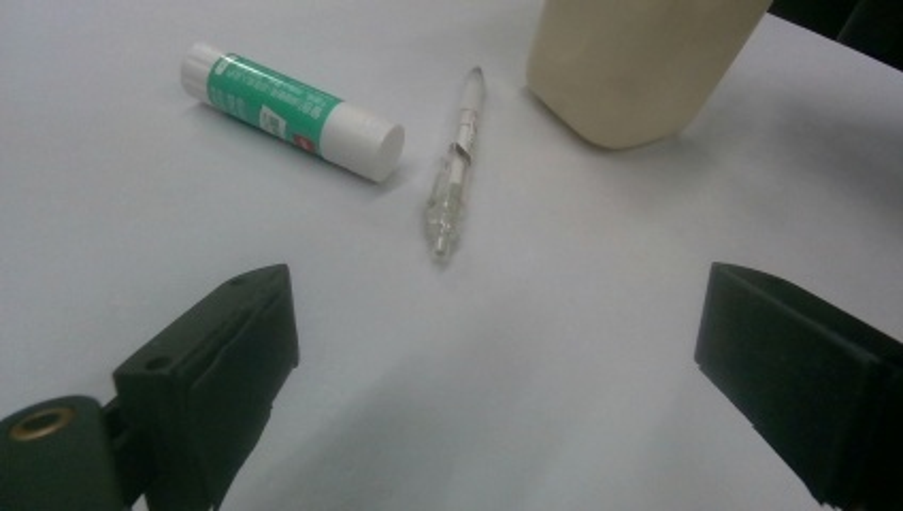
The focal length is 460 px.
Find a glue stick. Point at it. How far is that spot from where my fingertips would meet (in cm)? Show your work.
Where the fingertips would meet: pixel (491, 286), depth ≈ 11.4 cm
Glue stick: pixel (265, 99), depth ≈ 18.7 cm
Ahead = object depth − fingertip depth = 18.7 − 11.4 = 7.3 cm
Right of the fingertips ≈ -8.5 cm
Down from the fingertips ≈ -7.1 cm
Straight-line distance = √(ahead² + right² + down²) = √(7.3² + (-8.5)² + (-7.1)²) = 13.3 cm
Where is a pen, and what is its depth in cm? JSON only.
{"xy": [450, 188], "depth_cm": 19.2}
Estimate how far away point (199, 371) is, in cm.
6.1
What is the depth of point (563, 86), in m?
0.236
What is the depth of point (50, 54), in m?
0.212
